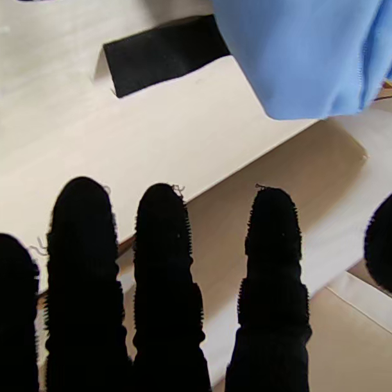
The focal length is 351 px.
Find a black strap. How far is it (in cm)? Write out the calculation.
Location: (163, 53)
Edge pixels: (156, 26), (174, 79)
Size in pixels = sqrt((174 - 156)**2 + (79 - 26)**2) = 56 px
Physical size ~ 2.7 cm
Distance from the camera = focal length * physical size / size in pixels = 351 * 2.7 / 56 = 16.9 cm
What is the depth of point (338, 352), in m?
0.379
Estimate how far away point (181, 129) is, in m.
0.261
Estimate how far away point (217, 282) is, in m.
0.399
